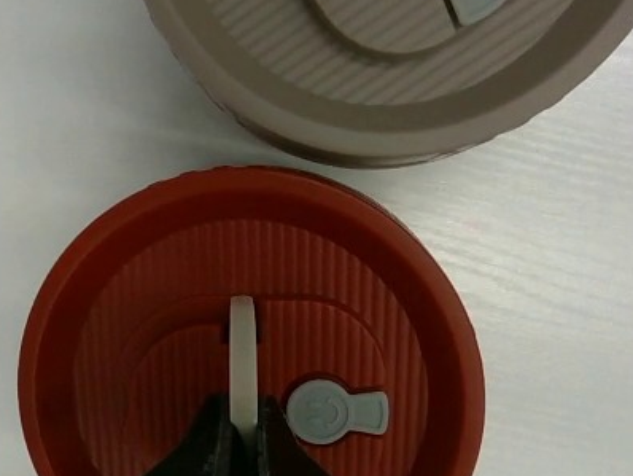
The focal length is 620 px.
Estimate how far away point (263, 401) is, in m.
0.137
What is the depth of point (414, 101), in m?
0.130
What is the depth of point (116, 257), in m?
0.148
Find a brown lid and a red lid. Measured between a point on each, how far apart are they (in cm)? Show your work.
Brown lid: at (355, 56), depth ≈ 13.0 cm
Red lid: at (123, 358), depth ≈ 15.4 cm
Offset in the image plane ≈ 8.4 cm
Depth offset = 15.4 - 13.0 = 2.4 cm
Total distance = √(offset in the image plane² + depth offset²) = √(8.4² + 2.4²) = 8.7 cm
